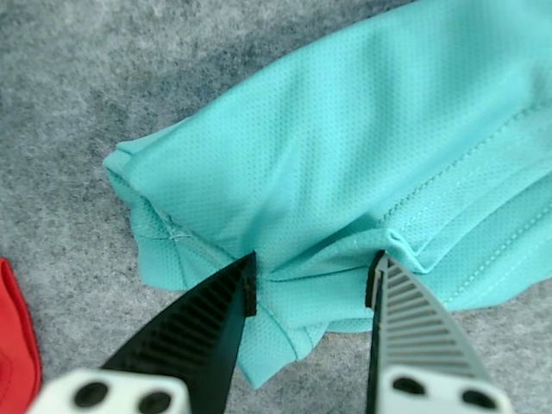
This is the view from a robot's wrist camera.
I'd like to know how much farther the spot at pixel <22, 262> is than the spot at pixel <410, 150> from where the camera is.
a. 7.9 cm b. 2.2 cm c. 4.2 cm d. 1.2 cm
c
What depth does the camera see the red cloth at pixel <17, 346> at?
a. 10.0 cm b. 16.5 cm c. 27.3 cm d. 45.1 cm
b
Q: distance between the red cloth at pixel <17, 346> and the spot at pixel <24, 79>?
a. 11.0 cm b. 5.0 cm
a
